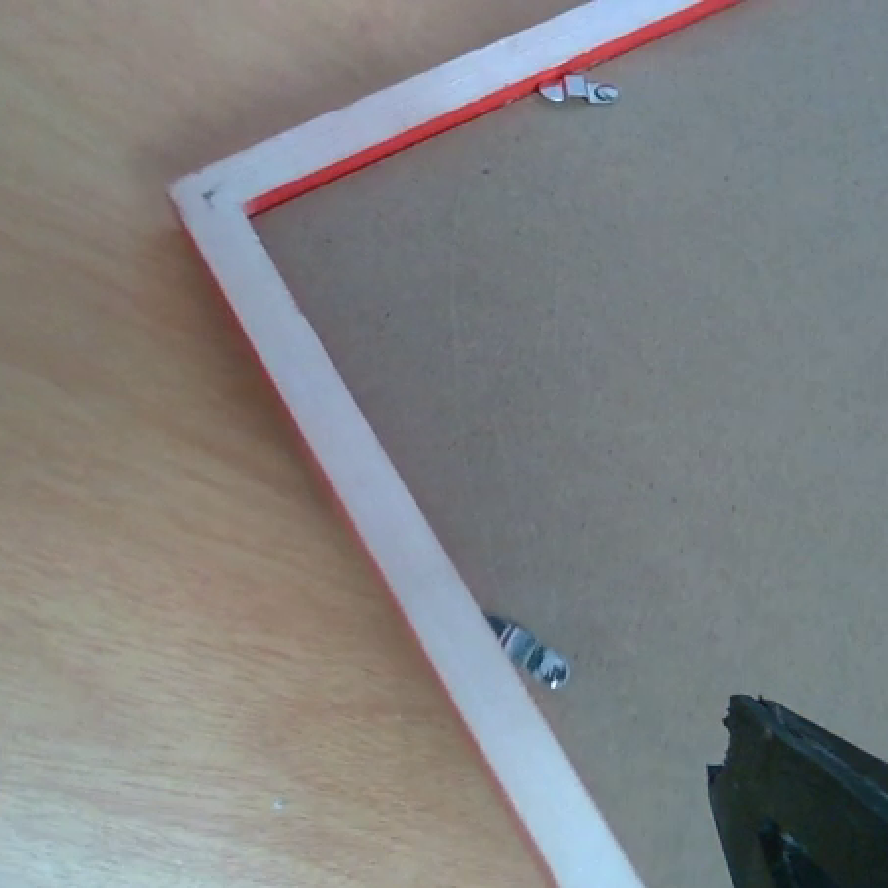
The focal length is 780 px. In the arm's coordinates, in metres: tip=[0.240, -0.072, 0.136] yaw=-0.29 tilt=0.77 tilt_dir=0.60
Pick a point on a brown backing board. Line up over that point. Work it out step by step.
Brown backing board: at (658, 340)
Where the gripper would land: (100, 642)
Offset right in the picture: about 0.127 m
Offset up in the picture: about 0.083 m
Picture right, in the arm's axes = (cos(yaw), sin(yaw)) = (cos(-0.29), sin(-0.29)) = (0.958, -0.286)
Picture up, in the arm's axes = (-sin(yaw), cos(yaw)) = (0.286, 0.958)
Move = offset right * picture right + offset up * picture up = 0.127 * (0.958, -0.286) + 0.083 * (0.286, 0.958) = (0.145, 0.043) m
Goal = tip + move = (0.240, -0.072) + (0.145, 0.043) = (0.385, -0.029) m
Length of the move = sqrt(0.145^2 + 0.043^2) = 0.151 m
Lined up before moving (within 0.02 m)? 0.151 >= 0.02, so no
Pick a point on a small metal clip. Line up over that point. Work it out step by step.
Small metal clip: at (561, 93)
Where the gripper would land: (100, 642)
Offset right in the picture: about 0.110 m
Offset up in the picture: about 0.159 m
Picture right, in the arm's axes = (cos(yaw), sin(yaw)) = (cos(-0.29), sin(-0.29)) = (0.958, -0.286)
Picture up, in the arm's axes = (-sin(yaw), cos(yaw)) = (0.286, 0.958)
Move = offset right * picture right + offset up * picture up = 0.110 * (0.958, -0.286) + 0.159 * (0.286, 0.958) = (0.151, 0.121) m
Goal = tip + move = (0.240, -0.072) + (0.151, 0.121) = (0.391, 0.049) m
Length of the move = sqrt(0.151^2 + 0.121^2) = 0.193 m
Lined up before moving (within 0.02 m)? 0.193 >= 0.02, so no
